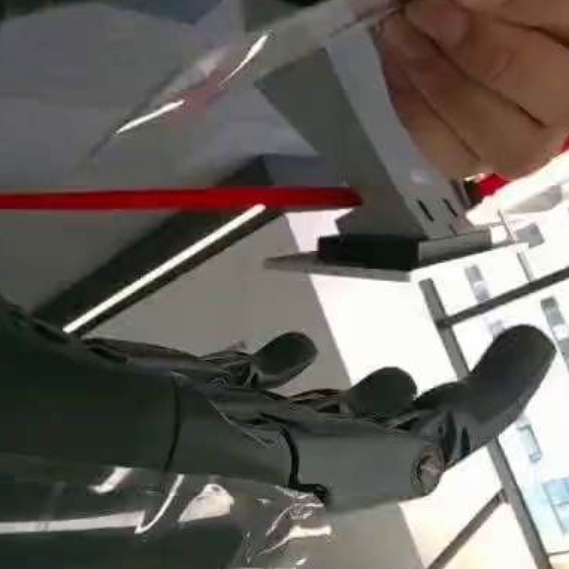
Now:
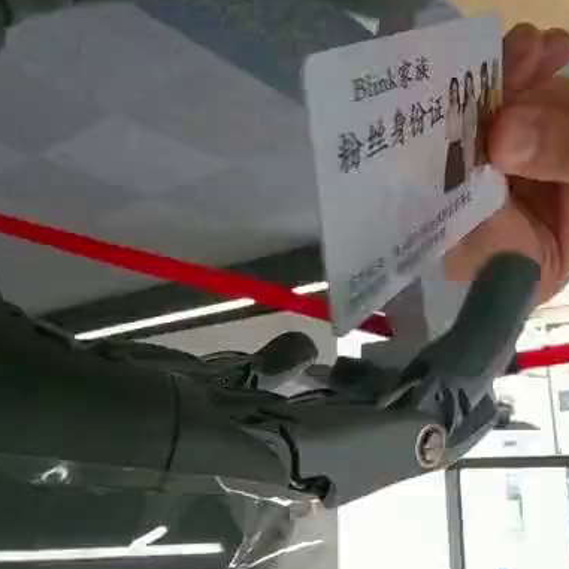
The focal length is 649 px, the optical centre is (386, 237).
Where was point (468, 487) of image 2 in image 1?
[460, 338]
